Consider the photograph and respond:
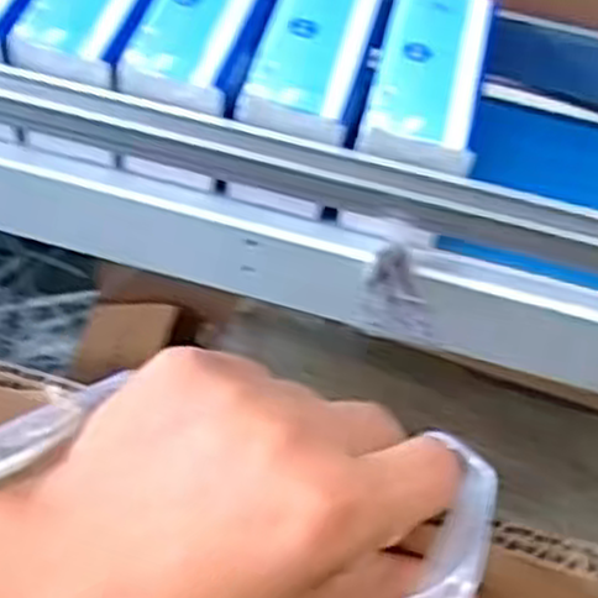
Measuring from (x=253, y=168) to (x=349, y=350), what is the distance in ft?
1.468

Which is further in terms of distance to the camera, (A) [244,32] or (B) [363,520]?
(A) [244,32]

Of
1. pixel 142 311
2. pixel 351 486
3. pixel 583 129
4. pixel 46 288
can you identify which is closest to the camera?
pixel 351 486

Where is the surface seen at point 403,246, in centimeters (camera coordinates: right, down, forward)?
(6.4, -3.2, 58.1)

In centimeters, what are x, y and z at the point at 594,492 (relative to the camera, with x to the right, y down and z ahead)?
(29.2, 19.2, 93.2)

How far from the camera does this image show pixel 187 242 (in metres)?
0.684

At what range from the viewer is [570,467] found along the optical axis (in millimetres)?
954

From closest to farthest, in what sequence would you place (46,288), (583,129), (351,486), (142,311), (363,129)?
(351,486) < (363,129) < (583,129) < (142,311) < (46,288)

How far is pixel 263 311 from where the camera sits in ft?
3.318

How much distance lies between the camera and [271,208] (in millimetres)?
600

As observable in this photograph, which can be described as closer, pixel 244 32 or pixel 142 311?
pixel 244 32

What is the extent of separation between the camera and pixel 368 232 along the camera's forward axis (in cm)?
59.3

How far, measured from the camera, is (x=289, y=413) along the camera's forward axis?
22.2cm

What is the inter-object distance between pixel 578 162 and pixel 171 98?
12.40 inches

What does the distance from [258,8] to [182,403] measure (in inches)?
16.35

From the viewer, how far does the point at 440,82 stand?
0.561 metres

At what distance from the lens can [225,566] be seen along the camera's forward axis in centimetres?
20.8

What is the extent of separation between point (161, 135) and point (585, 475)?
58.5 centimetres

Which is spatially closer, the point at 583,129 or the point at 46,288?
the point at 583,129

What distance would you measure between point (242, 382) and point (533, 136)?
52.9 cm

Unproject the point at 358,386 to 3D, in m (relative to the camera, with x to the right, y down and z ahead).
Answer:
(0.064, 0.094, 1.002)

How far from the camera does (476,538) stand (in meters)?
0.227

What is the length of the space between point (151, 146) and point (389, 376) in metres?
0.485
